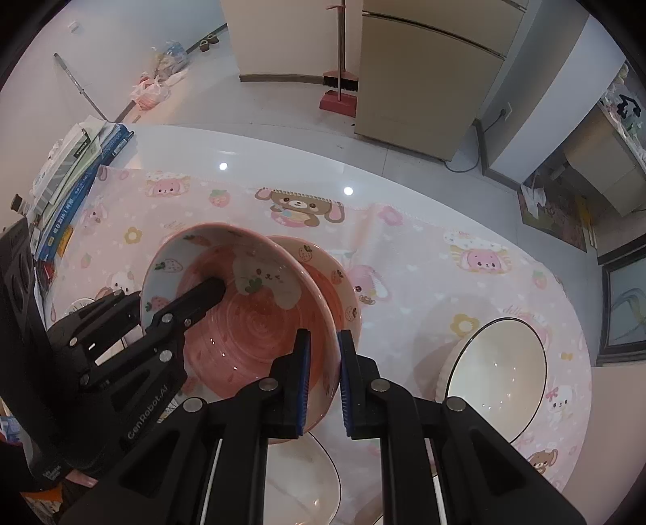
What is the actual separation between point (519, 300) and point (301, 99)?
1.551 meters

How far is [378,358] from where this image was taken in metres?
0.212

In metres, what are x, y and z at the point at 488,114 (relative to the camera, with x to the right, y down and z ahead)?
(0.989, -0.942, 1.004)

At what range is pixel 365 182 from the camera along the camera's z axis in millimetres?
260

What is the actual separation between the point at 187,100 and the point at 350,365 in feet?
6.930

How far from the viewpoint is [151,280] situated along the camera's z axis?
4.72 inches

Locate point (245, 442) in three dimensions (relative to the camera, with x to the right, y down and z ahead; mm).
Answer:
(-21, 46, 53)

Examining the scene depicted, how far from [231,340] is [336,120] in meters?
1.374

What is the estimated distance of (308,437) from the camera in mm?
166

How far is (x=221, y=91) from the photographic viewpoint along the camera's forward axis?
1.338 meters

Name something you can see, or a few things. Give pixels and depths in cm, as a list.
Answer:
- pink cartoon cloth (403,250): 23.5 cm

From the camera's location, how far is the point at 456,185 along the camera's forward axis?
1.081 m

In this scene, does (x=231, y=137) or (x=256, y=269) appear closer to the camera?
(x=256, y=269)

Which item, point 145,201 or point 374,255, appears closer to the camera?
point 374,255

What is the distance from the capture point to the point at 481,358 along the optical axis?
20.7cm

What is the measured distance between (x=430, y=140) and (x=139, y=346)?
1276 millimetres

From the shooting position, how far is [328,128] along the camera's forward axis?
1.183 m

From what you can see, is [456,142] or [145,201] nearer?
[145,201]
